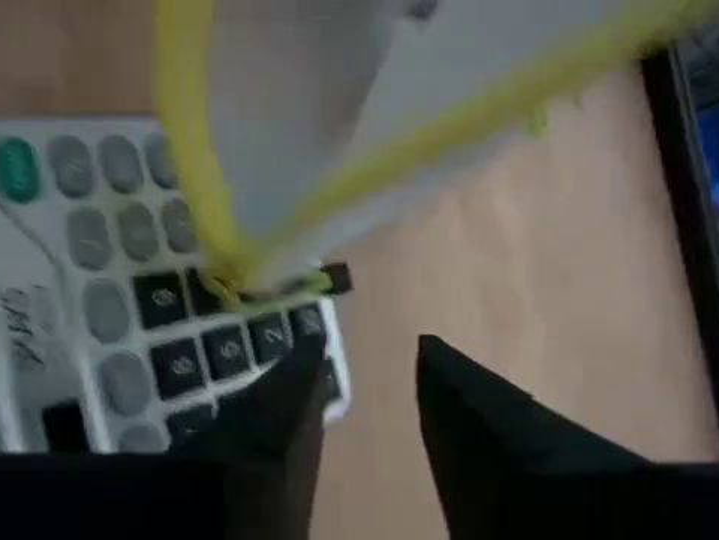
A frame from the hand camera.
The distance between the lens and the spot at pixel (670, 408) is 34.2 centimeters.
Seen from the camera, the spot at pixel (457, 338) lies at a depth of 24.5 centimeters.
The camera's distance to the spot at pixel (343, 306) comes out to 21.1 centimeters.
The direct distance between the spot at pixel (457, 338) and the spot at pixel (584, 345) works out to 10.3 centimeters.
In this image, the depth of the spot at pixel (581, 411) is roughly 29.0 centimeters.
The depth of the spot at pixel (584, 345) is 30.0 centimeters.
The camera sees the spot at pixel (460, 387) at a depth of 8.0 centimeters.
